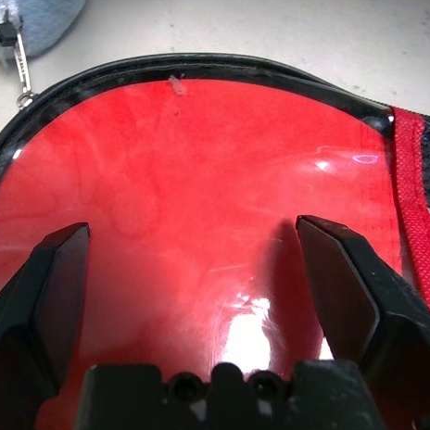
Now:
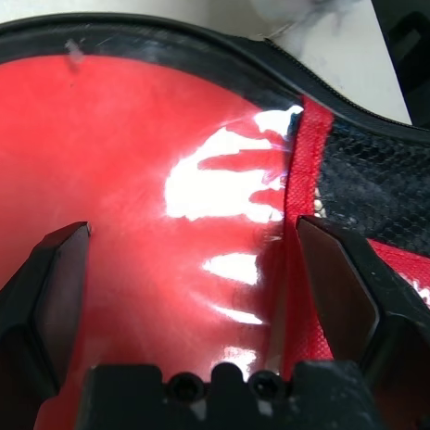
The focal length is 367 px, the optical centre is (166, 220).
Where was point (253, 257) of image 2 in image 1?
hidden
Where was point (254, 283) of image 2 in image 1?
hidden
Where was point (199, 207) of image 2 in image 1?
hidden
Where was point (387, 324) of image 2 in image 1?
on the gripper
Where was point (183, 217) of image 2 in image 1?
hidden
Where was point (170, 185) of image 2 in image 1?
hidden
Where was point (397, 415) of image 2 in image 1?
on the gripper
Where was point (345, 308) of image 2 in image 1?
on the gripper
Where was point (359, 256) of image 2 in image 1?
on the gripper
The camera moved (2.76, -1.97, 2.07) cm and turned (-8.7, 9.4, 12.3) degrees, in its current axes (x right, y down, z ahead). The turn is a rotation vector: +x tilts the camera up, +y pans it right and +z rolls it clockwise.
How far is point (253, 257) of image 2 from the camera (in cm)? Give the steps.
Same point in image 1: hidden, so can't triangulate
Estimated depth ≈ 12.7 cm
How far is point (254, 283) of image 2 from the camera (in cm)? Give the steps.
Same point in image 1: hidden, so can't triangulate
Estimated depth ≈ 12.6 cm
